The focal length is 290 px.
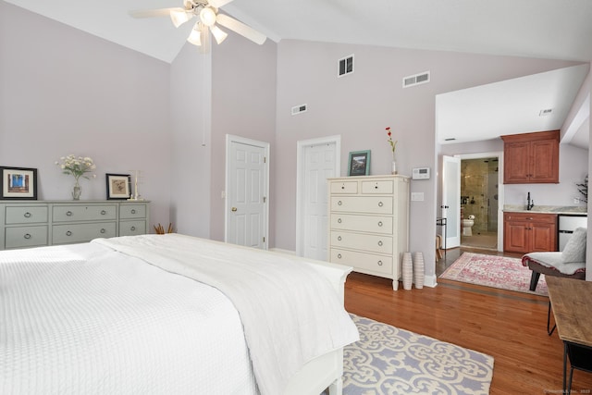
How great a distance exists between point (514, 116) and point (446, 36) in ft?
8.19

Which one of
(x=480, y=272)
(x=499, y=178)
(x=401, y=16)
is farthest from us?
(x=499, y=178)

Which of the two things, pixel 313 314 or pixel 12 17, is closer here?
pixel 313 314

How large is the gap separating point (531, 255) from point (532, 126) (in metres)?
3.17

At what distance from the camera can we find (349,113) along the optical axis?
429 centimetres

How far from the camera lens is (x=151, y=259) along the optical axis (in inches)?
60.4

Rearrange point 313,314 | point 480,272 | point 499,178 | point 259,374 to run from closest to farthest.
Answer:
point 259,374 < point 313,314 < point 480,272 < point 499,178

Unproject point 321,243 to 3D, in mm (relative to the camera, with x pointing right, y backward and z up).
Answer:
(410, -4699, -746)

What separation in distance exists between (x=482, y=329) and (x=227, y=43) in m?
4.77

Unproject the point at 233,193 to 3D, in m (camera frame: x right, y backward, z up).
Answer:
(-0.97, -4.52, 0.06)

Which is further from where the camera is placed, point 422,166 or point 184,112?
point 184,112

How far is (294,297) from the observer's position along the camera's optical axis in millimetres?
1271

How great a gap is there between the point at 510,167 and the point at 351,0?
4.97 metres

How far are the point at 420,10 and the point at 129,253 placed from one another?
3.15m

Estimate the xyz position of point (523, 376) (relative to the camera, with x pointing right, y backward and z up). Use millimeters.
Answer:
(1413, -1812, -1110)

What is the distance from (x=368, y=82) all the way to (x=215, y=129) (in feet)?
7.51

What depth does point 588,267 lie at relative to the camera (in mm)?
2555

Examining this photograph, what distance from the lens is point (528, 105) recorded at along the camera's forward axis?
4129mm

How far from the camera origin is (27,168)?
3.50m

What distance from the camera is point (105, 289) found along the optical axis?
1.12 meters

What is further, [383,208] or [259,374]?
[383,208]

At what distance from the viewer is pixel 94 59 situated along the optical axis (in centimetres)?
408

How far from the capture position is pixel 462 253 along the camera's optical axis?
18.9 feet
